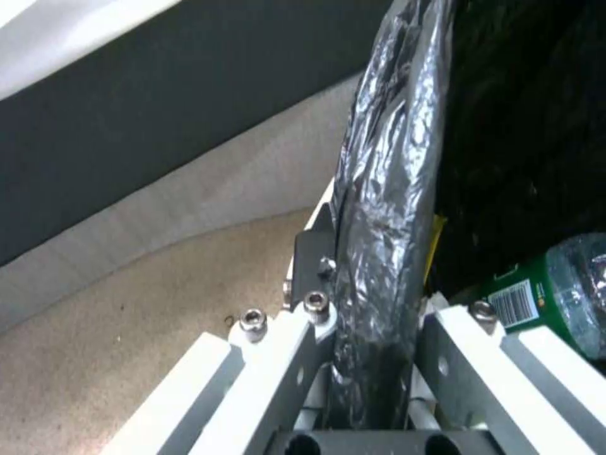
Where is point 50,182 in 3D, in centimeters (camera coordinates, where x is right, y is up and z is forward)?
(-24.1, 3.3, 29.2)

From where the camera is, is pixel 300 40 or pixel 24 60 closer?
pixel 24 60

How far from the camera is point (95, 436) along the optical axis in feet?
1.308

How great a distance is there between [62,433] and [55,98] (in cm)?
35.5

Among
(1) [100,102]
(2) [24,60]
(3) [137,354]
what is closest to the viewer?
(2) [24,60]

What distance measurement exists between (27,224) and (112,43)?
0.589 ft

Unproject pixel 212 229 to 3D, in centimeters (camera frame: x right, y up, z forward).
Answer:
(-14.8, -0.1, 51.3)

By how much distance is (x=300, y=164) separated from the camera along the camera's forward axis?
0.432 meters

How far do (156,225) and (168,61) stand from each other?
268 mm

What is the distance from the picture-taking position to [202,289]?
470mm

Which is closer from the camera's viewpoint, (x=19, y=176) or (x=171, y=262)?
(x=19, y=176)

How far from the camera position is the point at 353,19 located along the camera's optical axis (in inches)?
12.30

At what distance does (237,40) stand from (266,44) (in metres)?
0.029

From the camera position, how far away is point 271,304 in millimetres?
430

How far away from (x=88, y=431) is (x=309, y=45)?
0.461 m

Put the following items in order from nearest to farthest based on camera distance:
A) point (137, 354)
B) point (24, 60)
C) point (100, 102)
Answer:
point (24, 60) → point (100, 102) → point (137, 354)

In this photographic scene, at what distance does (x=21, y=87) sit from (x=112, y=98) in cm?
6.0

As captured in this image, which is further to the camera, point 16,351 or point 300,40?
point 16,351

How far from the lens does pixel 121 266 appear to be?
527 mm

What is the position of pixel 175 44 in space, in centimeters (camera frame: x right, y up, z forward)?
(-10.8, 11.9, 26.3)

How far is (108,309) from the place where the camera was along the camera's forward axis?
49.3 cm

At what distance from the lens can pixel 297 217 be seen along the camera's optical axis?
0.491 metres

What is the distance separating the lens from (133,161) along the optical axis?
31.2 centimetres
